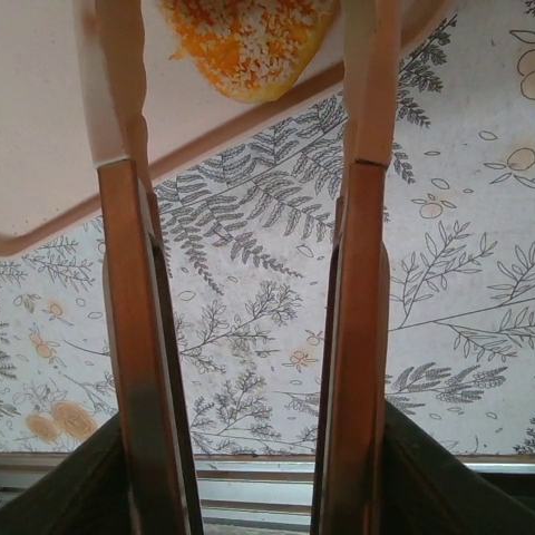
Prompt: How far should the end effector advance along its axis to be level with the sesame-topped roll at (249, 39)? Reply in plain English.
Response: The axial distance from the jaws to the sesame-topped roll at (249, 39) is 0.073 m.

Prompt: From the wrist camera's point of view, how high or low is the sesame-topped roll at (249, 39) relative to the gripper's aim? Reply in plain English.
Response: According to the wrist camera, the sesame-topped roll at (249, 39) sits relative to the claw's center line at 0.076 m up.

